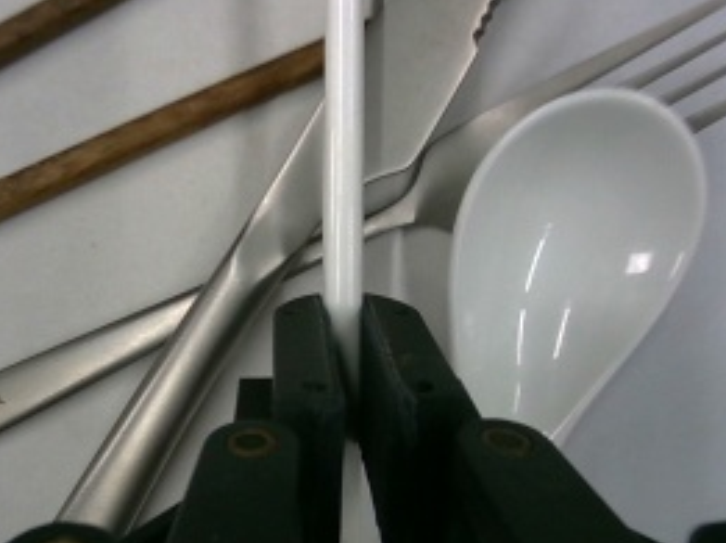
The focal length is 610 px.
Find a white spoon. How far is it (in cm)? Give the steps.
Pixel: (571, 249)
Edge pixels: (462, 203), (666, 305)
Apparent size = sqrt((666 - 462)**2 + (305 - 203)**2) = 228 px
True size ~ 4.1 cm
Distance from the camera = focal length * true size / apparent size = 610 * 4.1 / 228 = 11.0 cm
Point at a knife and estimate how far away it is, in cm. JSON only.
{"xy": [260, 268], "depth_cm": 11.4}
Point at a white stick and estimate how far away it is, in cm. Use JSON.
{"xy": [346, 137], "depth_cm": 9.2}
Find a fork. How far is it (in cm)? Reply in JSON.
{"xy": [121, 346], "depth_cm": 12.5}
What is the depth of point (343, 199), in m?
0.096
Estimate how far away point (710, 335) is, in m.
0.123
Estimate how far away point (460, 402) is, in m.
0.072
